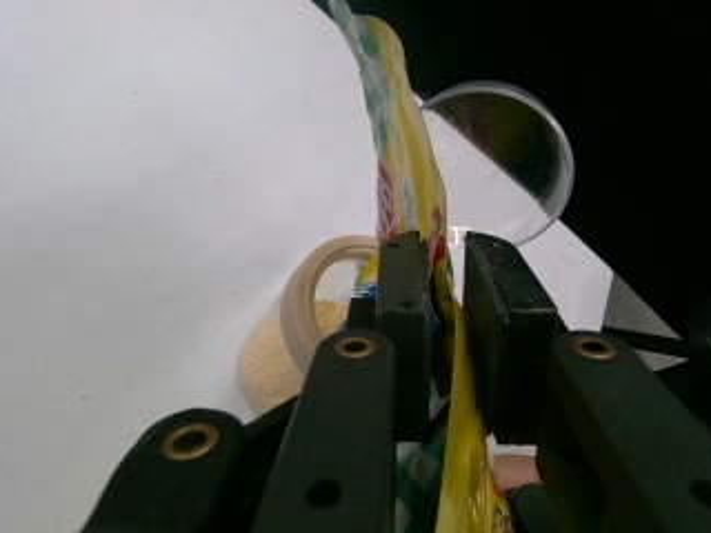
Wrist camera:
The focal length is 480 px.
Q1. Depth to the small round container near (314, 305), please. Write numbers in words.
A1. Twenty-one centimetres

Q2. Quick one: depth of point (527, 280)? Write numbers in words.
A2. Nine centimetres

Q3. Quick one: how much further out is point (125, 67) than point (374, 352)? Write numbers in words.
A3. Twenty-six centimetres

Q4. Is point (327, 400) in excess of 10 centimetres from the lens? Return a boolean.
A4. False

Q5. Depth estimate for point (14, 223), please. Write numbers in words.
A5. Twenty-six centimetres

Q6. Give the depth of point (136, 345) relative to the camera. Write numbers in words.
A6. Twenty-six centimetres

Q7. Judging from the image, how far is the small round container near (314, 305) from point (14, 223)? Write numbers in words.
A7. Seventeen centimetres

